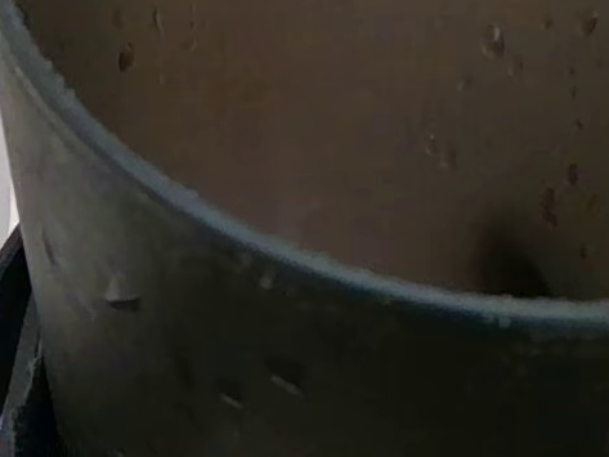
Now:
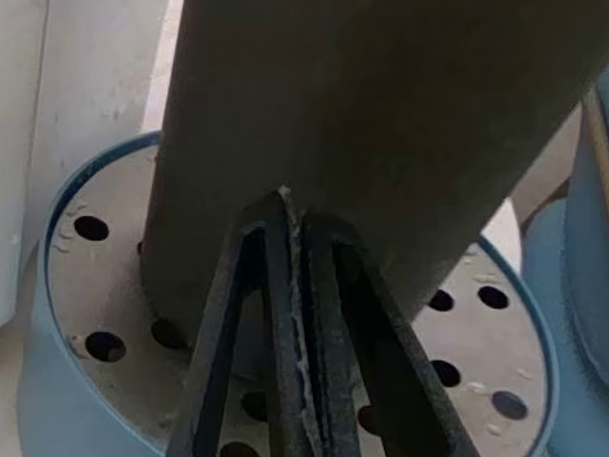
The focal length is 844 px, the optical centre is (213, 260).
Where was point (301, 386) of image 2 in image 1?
on the gripper
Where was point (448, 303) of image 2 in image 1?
out of view
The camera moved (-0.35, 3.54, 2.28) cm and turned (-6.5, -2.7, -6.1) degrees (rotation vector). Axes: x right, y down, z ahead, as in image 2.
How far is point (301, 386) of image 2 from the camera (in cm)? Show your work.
In image 1: it moves with the camera, so can't triangulate
Depth by eye ≈ 9.5 cm
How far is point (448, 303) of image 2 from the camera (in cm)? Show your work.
In image 1: out of view, so can't triangulate
Depth by eye ≈ 20.6 cm
